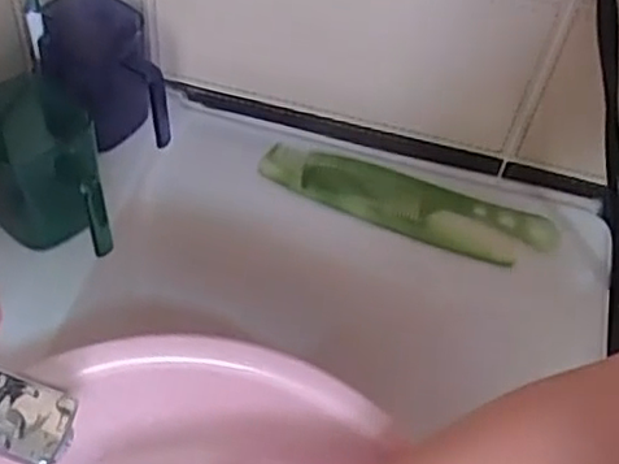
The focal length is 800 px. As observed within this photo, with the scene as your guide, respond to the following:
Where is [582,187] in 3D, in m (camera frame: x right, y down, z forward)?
(0.221, -0.036, 0.668)

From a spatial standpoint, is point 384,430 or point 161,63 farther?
point 161,63

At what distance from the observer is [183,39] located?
25.46 inches

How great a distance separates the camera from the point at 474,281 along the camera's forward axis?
63.7 cm

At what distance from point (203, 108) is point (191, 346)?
12.36 inches

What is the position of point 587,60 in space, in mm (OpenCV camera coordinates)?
(196, -121, 584)

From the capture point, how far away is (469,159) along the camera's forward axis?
672mm

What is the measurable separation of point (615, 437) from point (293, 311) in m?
0.348

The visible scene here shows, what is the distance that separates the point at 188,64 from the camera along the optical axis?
66.7 centimetres

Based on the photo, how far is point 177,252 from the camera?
650 mm

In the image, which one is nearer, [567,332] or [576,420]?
[576,420]

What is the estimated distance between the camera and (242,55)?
2.096ft

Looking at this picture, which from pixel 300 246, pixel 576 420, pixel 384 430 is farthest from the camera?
pixel 300 246

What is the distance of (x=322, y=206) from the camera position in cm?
65.0

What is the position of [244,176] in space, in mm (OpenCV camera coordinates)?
(-54, -46, 668)

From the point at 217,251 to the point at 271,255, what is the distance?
4.5 centimetres

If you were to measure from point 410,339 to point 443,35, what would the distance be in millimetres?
240

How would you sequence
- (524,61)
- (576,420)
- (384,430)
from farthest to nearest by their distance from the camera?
(524,61) > (384,430) > (576,420)

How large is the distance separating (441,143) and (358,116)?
72 mm

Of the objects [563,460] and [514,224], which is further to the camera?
[514,224]

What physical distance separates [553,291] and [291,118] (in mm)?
257

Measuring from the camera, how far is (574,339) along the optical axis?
2.099ft

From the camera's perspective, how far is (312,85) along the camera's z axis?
651 mm
